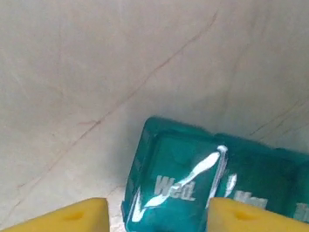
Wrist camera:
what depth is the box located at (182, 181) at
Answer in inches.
About 4.6 inches
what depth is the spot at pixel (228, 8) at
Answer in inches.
About 5.2 inches
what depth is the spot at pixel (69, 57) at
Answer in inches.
About 4.8 inches
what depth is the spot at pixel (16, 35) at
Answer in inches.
About 4.6 inches
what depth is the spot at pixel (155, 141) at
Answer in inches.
About 4.5 inches
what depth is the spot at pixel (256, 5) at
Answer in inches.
About 5.3 inches
